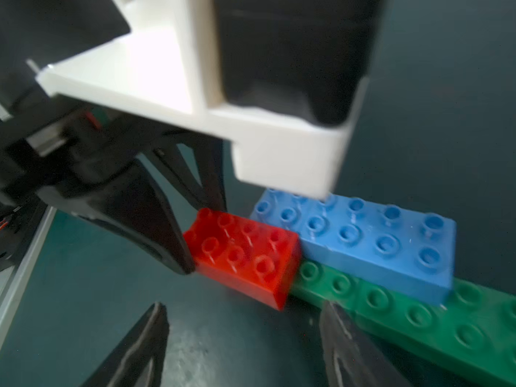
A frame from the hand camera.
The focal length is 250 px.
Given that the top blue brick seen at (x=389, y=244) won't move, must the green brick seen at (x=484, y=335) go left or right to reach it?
Left
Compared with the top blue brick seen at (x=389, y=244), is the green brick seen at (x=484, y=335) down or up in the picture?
Down
